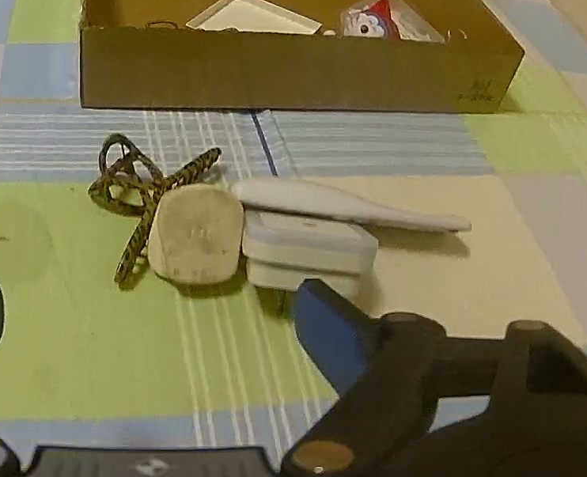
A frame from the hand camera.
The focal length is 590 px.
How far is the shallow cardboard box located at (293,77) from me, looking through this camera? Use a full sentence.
The image puts the shallow cardboard box located at (293,77) at a depth of 39.2 centimeters.

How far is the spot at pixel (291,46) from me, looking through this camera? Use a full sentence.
The image puts the spot at pixel (291,46) at a depth of 37.0 centimeters.

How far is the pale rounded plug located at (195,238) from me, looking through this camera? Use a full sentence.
The image puts the pale rounded plug located at (195,238) at a depth of 28.8 centimeters.

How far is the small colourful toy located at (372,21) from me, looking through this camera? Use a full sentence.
The image puts the small colourful toy located at (372,21) at a depth of 40.0 centimeters.

